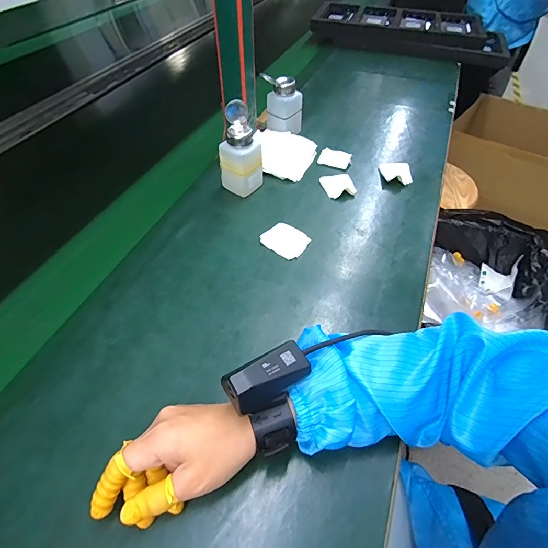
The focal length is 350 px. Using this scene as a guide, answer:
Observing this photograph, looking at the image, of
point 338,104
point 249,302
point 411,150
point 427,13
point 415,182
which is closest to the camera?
point 249,302

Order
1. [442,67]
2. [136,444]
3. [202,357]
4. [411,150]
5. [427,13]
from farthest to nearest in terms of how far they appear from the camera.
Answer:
[427,13] → [442,67] → [411,150] → [202,357] → [136,444]

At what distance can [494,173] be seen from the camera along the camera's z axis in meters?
1.143

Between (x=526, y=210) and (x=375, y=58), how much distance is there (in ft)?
2.334

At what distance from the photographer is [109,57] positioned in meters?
1.969

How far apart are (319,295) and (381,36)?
2.915 feet

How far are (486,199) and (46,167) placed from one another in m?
1.440

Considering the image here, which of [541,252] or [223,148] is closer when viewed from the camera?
[223,148]

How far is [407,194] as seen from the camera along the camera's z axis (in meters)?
0.574

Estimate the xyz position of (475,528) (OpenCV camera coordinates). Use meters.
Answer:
(0.237, 0.300, 0.421)

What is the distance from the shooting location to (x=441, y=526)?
1.410 ft

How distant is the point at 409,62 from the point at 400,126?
0.377 metres

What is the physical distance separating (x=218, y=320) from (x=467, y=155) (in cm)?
111.1

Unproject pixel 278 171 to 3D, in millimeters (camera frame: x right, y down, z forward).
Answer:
(7, -174, 587)

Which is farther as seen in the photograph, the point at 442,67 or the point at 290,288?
the point at 442,67

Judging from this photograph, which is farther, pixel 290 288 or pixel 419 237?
pixel 419 237

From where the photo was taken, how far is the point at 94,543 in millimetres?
284

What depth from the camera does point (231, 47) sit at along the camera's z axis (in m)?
0.510

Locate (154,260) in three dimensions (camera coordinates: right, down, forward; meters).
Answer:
(-0.163, -0.018, 0.472)

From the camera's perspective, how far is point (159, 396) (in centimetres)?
36.2

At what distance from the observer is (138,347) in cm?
39.6

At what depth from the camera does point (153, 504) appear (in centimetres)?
26.7

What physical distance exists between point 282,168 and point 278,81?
16.7 cm
